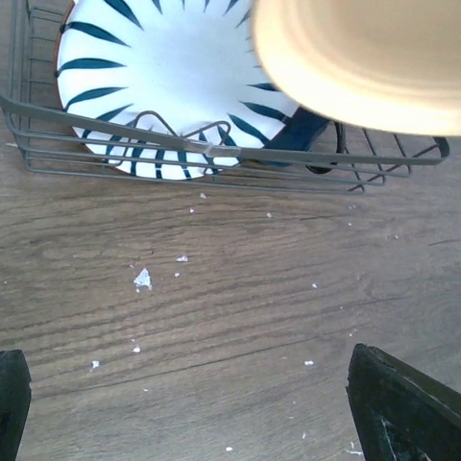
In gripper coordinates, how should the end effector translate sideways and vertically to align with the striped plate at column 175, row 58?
left 0.009 meters; up 0.073 meters
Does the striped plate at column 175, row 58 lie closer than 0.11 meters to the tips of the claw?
no
